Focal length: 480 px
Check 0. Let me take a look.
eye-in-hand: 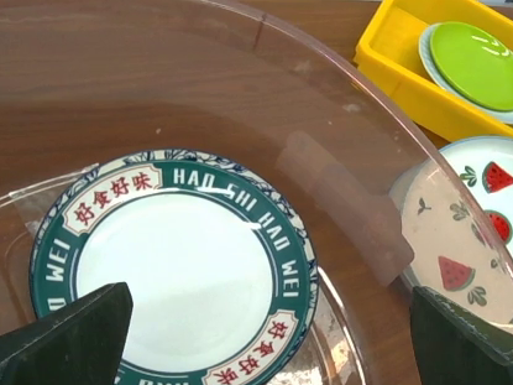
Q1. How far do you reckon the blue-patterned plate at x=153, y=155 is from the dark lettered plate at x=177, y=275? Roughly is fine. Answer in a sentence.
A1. The real-world distance between the blue-patterned plate at x=153, y=155 and the dark lettered plate at x=177, y=275 is approximately 11 cm.

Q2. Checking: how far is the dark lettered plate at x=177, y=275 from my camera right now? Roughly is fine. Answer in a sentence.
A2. From the look of it, the dark lettered plate at x=177, y=275 is 37 cm from the camera.

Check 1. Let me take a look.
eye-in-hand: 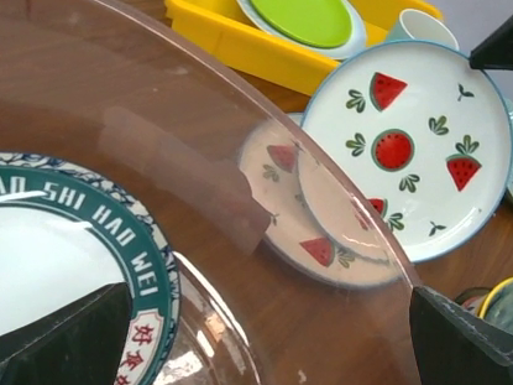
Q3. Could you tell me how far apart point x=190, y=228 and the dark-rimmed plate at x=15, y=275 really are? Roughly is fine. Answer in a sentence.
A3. A straight line from point x=190, y=228 to the dark-rimmed plate at x=15, y=275 would be 13 cm long.

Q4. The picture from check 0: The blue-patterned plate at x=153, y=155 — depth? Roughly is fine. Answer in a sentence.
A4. The scene depth at the blue-patterned plate at x=153, y=155 is 42 cm.

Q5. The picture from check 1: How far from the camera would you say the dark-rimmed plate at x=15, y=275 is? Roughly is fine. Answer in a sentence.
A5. The dark-rimmed plate at x=15, y=275 lies at roughly 32 cm from the camera.

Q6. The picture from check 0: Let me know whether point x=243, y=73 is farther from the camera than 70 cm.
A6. No

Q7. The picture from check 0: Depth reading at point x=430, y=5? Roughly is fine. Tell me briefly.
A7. The distance between the lens and point x=430, y=5 is 69 cm.

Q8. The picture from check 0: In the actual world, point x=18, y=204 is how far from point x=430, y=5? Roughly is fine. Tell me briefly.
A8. The 3D distance between point x=18, y=204 and point x=430, y=5 comes to 60 cm.

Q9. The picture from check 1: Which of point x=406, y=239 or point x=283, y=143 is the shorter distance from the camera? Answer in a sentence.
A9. Between point x=406, y=239 and point x=283, y=143, the one that comes first in depth is point x=283, y=143.

